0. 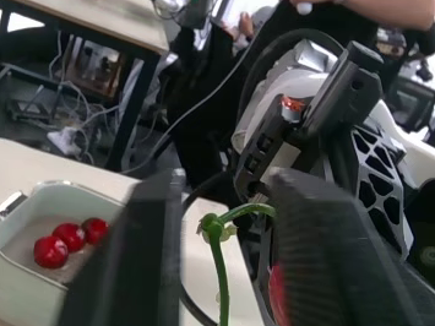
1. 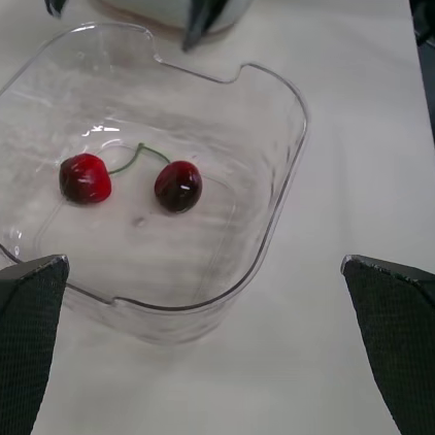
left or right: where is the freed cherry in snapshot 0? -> left
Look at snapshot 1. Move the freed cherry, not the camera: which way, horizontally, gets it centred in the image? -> right
